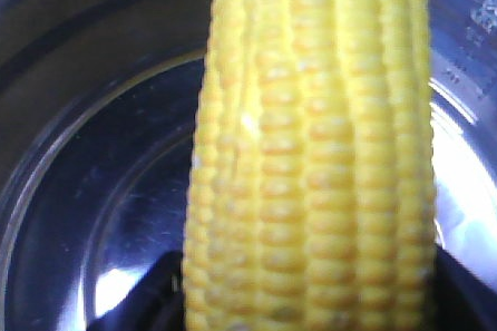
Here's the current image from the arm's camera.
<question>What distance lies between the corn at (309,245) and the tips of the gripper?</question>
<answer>About 35 mm.</answer>
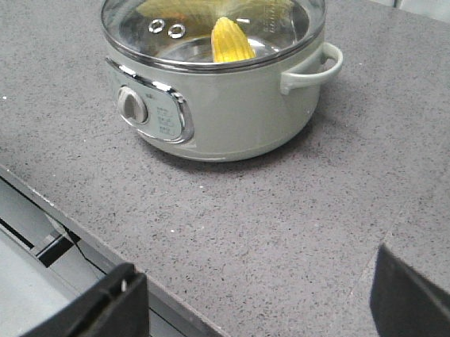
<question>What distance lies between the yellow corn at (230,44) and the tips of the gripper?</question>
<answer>About 388 mm.</answer>
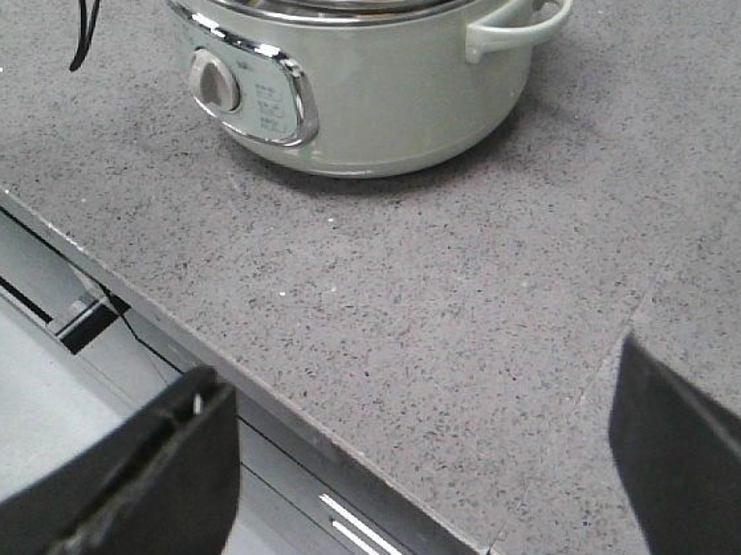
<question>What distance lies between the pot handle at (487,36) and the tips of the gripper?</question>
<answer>About 281 mm.</answer>
